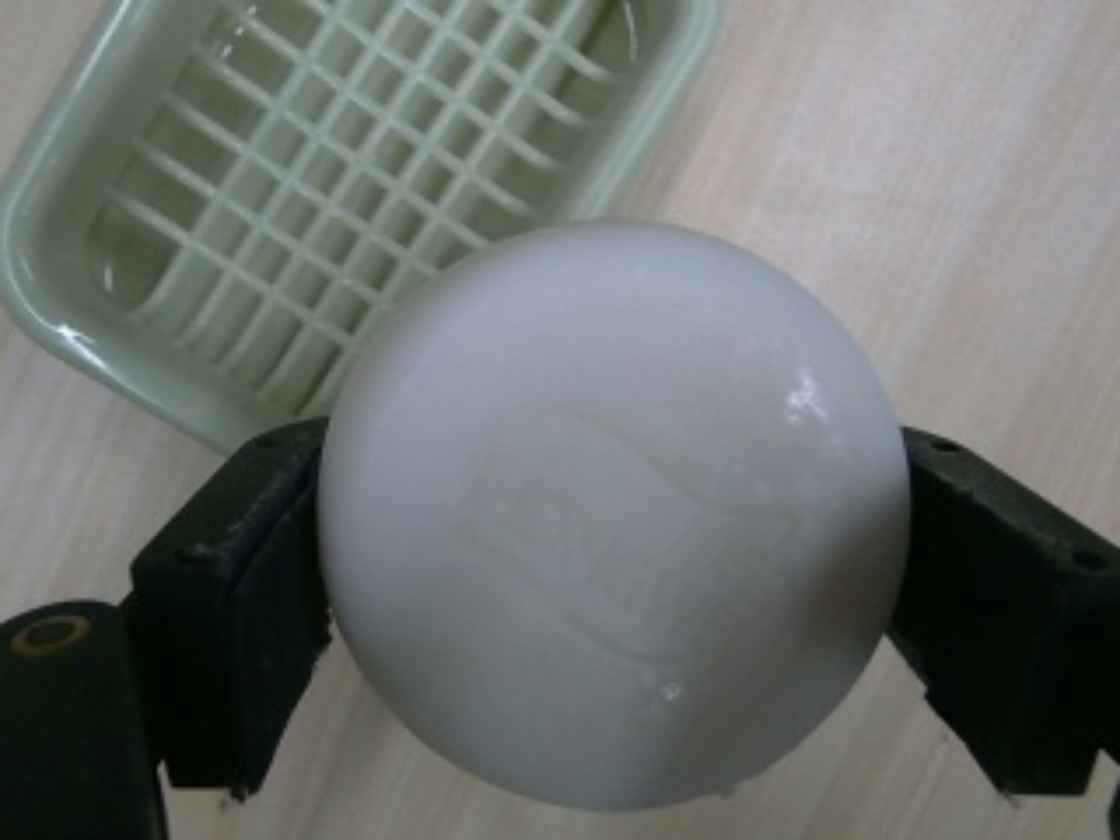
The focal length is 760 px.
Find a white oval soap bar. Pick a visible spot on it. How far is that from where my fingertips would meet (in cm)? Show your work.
Where the fingertips would meet: at (597, 463), depth ~ 11.2 cm
White oval soap bar: at (614, 502), depth ~ 7.4 cm
Ahead = object depth - fingertip depth = 7.4 - 11.2 = -3.8 cm
Right of the fingertips ~ -0.2 cm
Down from the fingertips ~ 0.2 cm
Total distance = sqrt(ahead**2 + right**2 + down**2) = sqrt((-3.8)**2 + (-0.2)**2 + 0.2**2) = 3.8 cm
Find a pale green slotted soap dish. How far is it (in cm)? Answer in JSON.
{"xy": [288, 148], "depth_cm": 15.1}
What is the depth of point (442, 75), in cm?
15.3
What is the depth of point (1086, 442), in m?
0.180
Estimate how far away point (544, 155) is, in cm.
15.7
